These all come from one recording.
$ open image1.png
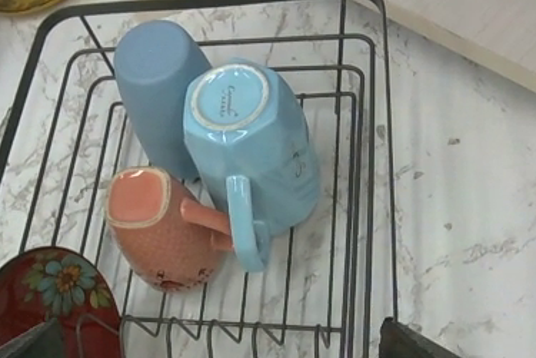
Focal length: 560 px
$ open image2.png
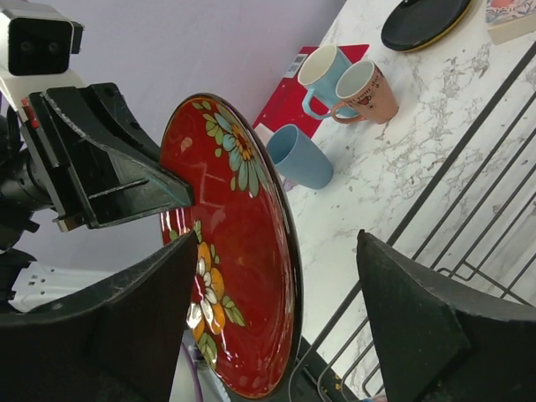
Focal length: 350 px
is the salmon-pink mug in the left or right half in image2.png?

right

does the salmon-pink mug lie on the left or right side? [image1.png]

left

